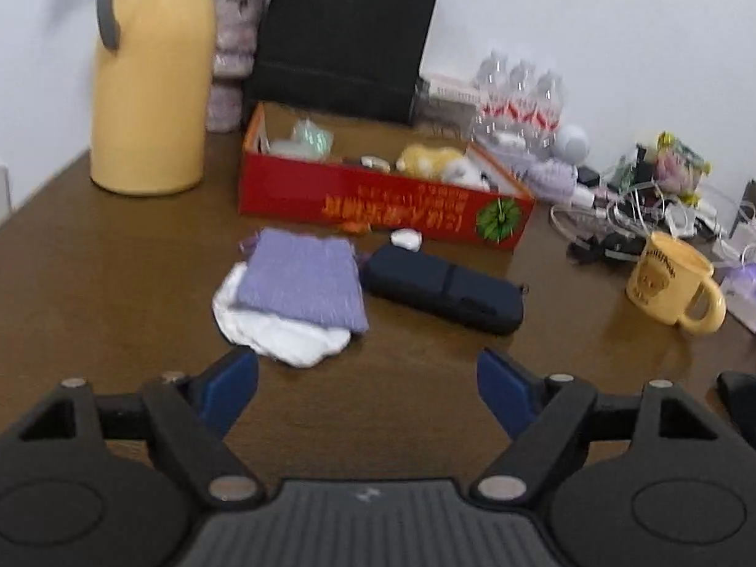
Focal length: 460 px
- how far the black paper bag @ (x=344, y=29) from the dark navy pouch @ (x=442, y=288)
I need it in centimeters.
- I'd say 45.8 cm.
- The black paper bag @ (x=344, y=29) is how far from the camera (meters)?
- Around 0.635 m.
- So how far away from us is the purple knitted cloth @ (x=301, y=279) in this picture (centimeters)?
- The camera is 36.1 cm from the purple knitted cloth @ (x=301, y=279).
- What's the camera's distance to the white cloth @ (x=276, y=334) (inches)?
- It's roughly 11.7 in from the lens.
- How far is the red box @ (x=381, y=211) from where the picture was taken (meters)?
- 0.478 m or so.
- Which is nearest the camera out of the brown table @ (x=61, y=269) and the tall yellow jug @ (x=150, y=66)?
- The brown table, by the look of it.
